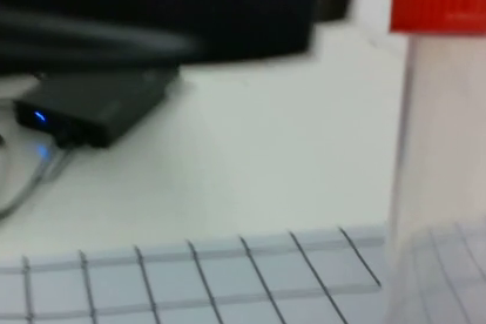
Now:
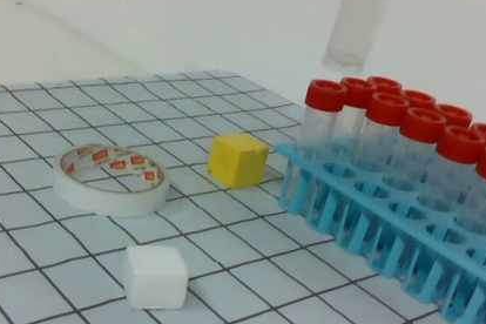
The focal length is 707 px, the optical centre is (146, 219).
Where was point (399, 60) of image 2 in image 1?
out of view
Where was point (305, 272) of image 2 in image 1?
out of view
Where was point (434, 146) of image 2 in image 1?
out of view
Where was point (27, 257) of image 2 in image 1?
out of view
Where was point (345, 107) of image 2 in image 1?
out of view
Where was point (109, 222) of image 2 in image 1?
out of view
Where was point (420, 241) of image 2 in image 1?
out of view
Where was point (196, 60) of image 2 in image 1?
out of view
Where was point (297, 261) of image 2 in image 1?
out of view
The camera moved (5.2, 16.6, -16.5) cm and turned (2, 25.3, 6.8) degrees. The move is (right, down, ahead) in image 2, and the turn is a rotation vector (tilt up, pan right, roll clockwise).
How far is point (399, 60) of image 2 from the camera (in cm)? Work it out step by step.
In image 1: out of view, so can't triangulate
Depth: about 70.8 cm
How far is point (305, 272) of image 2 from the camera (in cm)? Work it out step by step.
In image 1: out of view, so can't triangulate
Depth: about 49.6 cm
